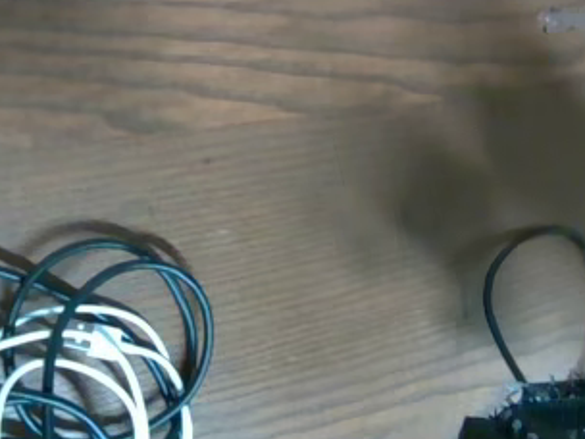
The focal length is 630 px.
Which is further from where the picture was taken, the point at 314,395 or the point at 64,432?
the point at 314,395

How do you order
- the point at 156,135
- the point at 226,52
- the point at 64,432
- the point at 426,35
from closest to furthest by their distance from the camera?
the point at 64,432
the point at 156,135
the point at 226,52
the point at 426,35

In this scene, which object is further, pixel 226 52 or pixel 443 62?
pixel 443 62

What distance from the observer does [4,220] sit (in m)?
0.26

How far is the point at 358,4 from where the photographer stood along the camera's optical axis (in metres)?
0.36

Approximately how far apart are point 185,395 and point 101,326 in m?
0.05

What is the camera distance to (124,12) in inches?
11.39

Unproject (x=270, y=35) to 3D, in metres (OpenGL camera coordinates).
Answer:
(-0.013, 0.097, -0.331)

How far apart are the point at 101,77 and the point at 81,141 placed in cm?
3.2

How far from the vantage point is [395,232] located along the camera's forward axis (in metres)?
0.37

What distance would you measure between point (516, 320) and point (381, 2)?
214 millimetres

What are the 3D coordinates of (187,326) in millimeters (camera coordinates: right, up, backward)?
(-51, -51, -295)

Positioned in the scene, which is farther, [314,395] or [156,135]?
[314,395]

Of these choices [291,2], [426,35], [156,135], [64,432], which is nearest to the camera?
[64,432]

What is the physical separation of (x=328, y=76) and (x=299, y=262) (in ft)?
0.34

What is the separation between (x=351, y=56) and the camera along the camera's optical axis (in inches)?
14.11

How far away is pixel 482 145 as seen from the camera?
1.340ft

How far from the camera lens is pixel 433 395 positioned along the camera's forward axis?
376mm

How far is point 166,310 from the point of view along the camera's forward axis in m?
0.29

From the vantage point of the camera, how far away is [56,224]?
267 mm

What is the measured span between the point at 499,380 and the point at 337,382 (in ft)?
0.40

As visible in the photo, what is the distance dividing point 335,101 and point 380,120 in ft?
0.10

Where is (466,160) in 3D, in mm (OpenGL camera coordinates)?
(105, 36, -401)
